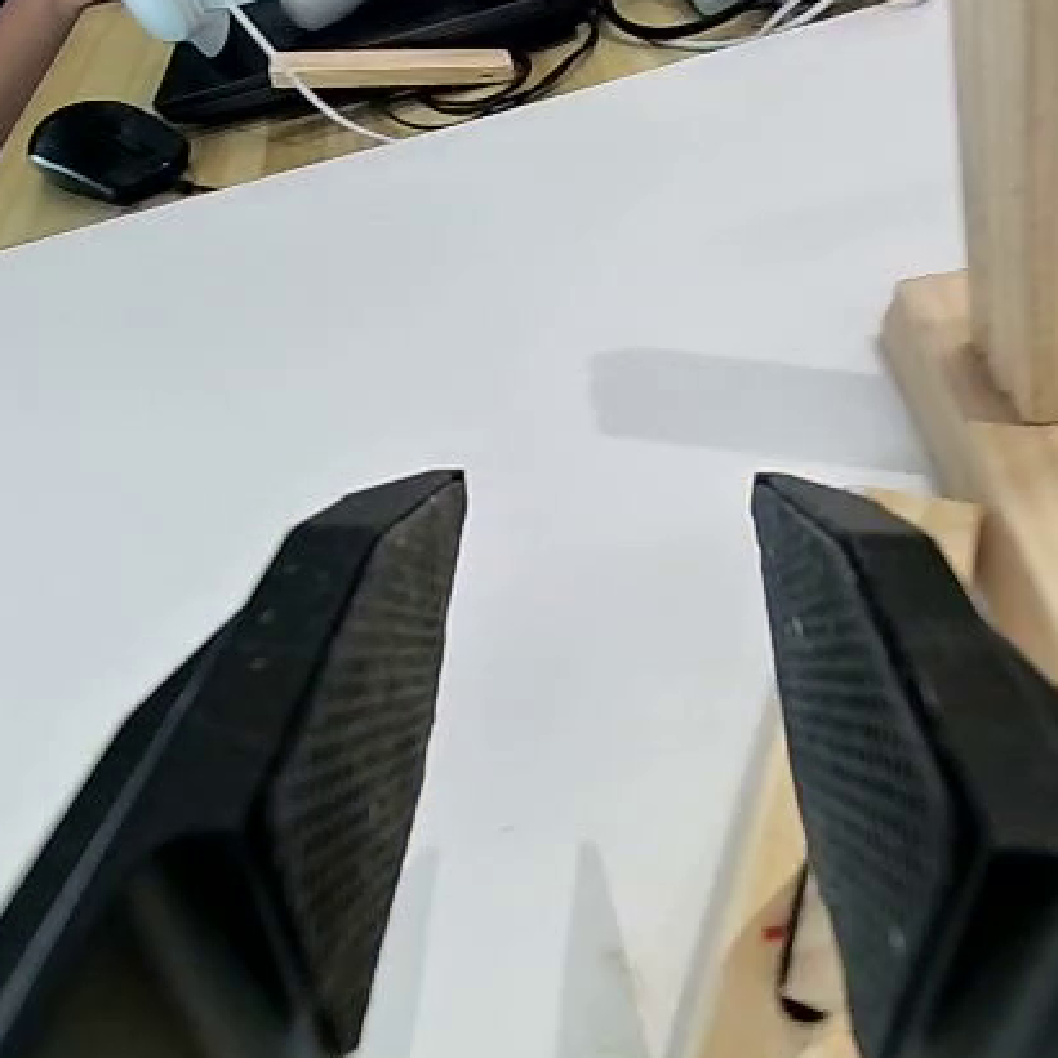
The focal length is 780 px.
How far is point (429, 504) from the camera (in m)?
0.087
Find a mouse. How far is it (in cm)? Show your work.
Position in the image: (104, 148)
Opposite edges: (34, 132), (184, 169)
Size in the image = √((184 - 34)² + (169 - 132)²) = 154 px
Physical size ≈ 9.2 cm
Distance from the camera = focal length · physical size / size in the image = 780 · 9.2 / 154 = 46.6 cm
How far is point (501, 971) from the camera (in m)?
0.174
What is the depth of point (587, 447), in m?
0.269
